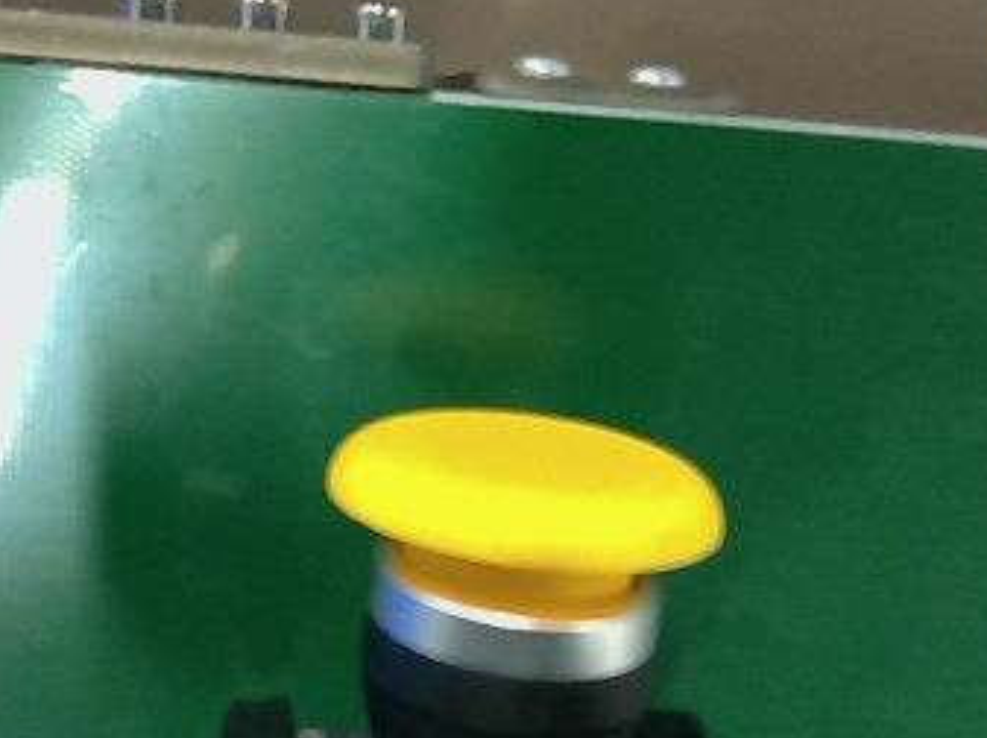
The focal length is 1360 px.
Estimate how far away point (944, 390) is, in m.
0.179
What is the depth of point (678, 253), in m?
0.174
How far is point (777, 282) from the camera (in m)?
0.175
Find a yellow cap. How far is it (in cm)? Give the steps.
Position in the image: (508, 511)
Opposite edges: (329, 488), (722, 537)
Apparent size = sqrt((722 - 329)^2 + (537 - 488)^2) = 396 px
True size ≈ 4.0 cm
Distance from the camera = focal length * true size / apparent size = 1360 * 4.0 / 396 = 13.7 cm
